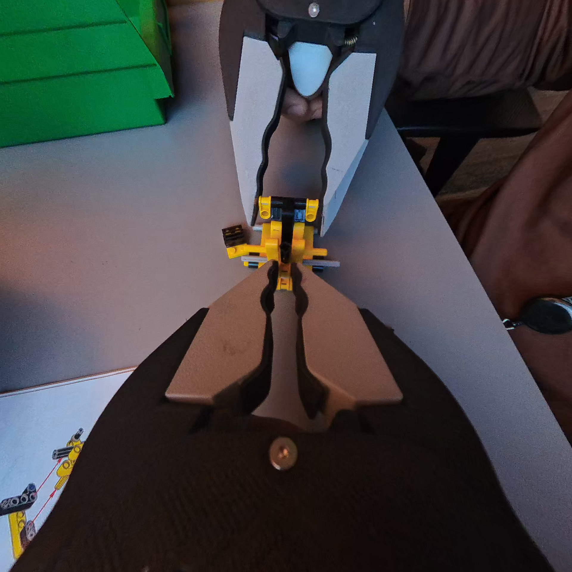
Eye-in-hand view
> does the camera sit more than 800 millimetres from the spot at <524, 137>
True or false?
True
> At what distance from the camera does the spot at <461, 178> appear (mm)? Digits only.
1168
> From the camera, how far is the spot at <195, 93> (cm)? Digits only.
25.1
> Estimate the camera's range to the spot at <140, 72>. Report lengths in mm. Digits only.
189
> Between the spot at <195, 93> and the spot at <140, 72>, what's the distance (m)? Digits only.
0.074
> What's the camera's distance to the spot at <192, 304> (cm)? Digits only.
17.6
